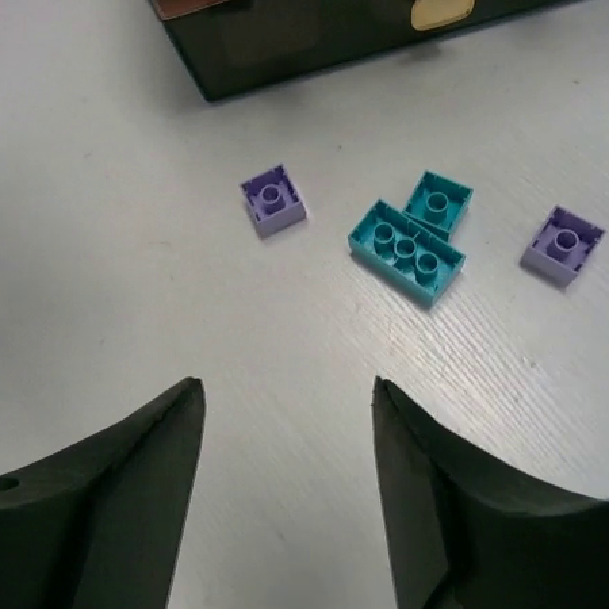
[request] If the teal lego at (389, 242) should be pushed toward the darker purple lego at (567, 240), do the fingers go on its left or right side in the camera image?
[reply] left
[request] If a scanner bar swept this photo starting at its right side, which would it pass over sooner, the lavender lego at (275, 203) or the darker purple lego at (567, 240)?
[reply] the darker purple lego
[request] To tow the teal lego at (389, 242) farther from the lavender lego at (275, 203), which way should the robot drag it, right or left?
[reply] right
